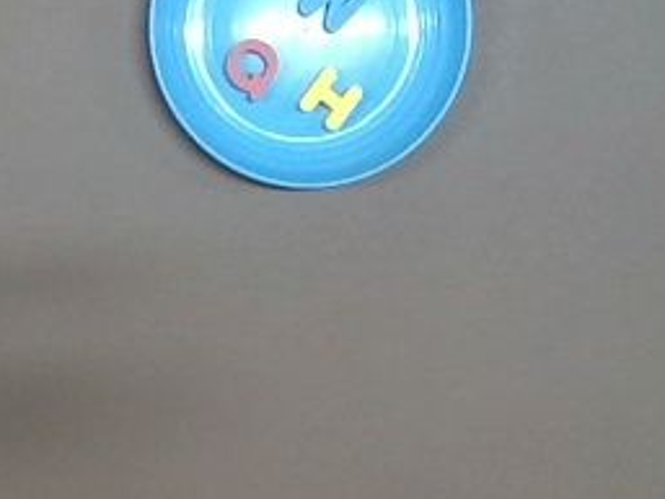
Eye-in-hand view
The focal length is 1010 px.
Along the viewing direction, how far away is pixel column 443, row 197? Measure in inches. 26
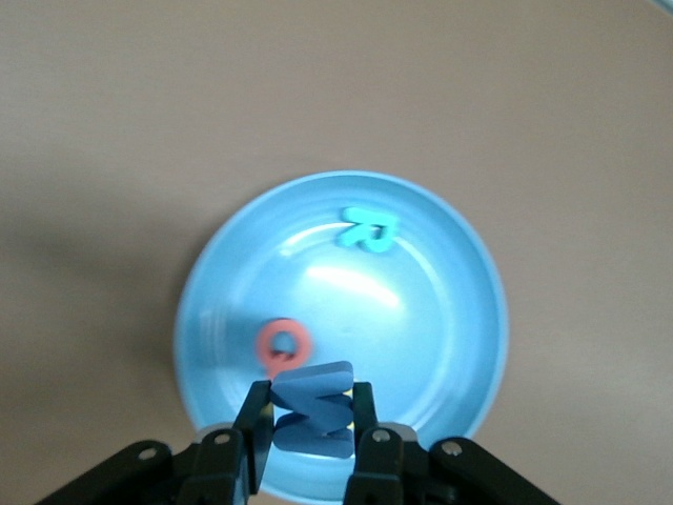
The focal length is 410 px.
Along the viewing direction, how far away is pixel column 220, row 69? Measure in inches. 10
